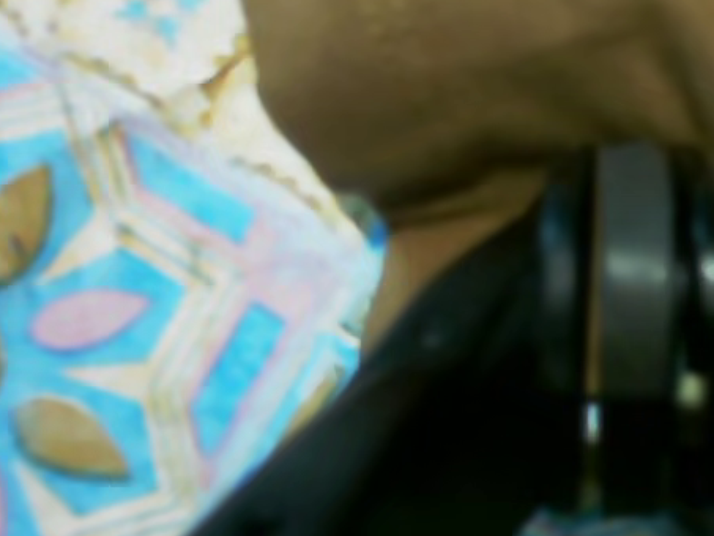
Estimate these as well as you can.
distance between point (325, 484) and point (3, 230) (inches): 4
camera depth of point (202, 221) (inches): 6
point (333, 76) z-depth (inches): 4
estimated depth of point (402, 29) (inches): 4
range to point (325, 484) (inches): 3
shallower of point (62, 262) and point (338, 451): point (338, 451)
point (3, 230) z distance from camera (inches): 6
